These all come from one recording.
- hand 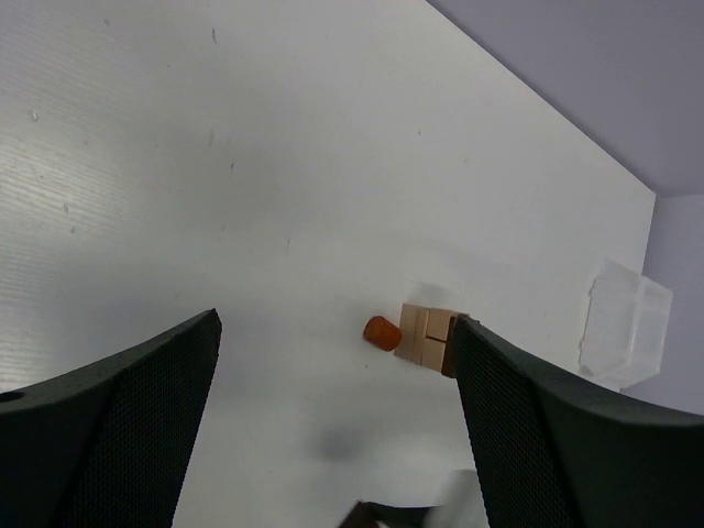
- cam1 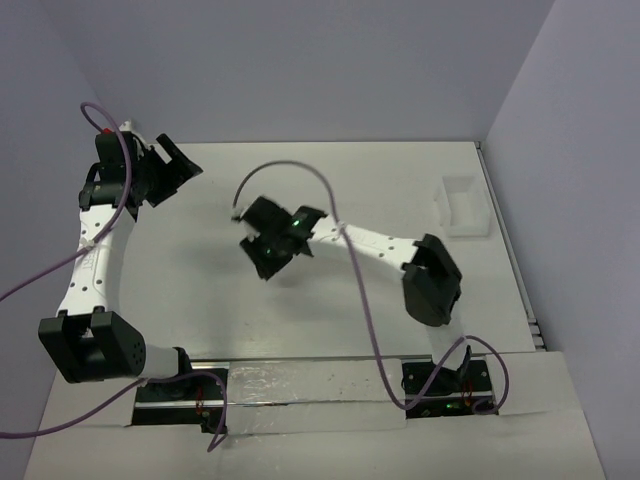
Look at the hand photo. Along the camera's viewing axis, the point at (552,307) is 66.4 centimetres out.
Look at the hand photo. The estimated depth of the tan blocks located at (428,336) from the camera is 45.5 centimetres.
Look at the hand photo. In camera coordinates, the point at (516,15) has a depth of 48.0 centimetres.
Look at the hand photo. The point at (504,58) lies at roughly 55.6 centimetres from the camera.
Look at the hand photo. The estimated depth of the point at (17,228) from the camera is 29.9 centimetres.
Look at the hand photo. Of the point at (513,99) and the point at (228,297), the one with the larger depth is the point at (513,99).
